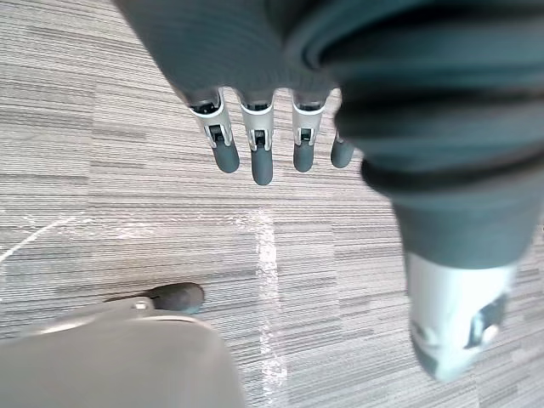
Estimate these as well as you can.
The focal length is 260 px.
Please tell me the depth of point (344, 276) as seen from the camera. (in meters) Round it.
around 0.65 m

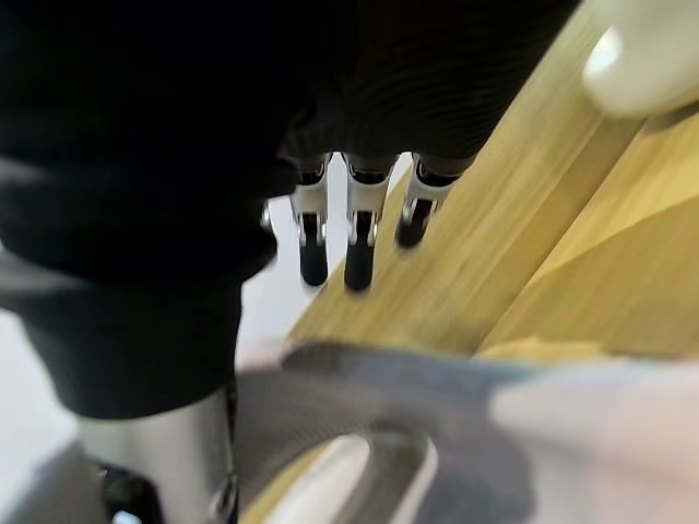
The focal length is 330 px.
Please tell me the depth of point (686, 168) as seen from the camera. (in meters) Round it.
around 0.12 m

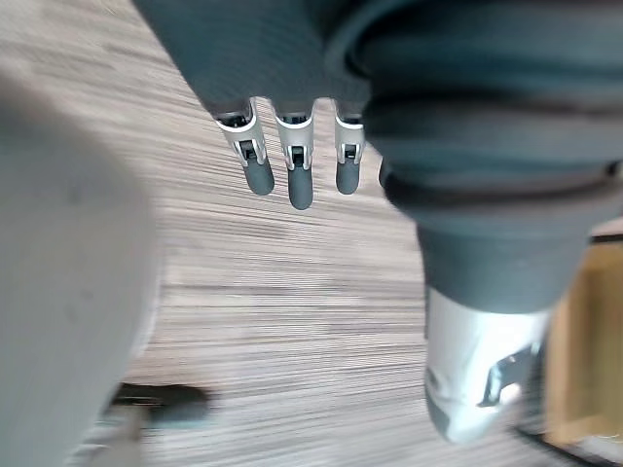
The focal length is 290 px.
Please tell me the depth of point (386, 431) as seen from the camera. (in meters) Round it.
around 0.68 m

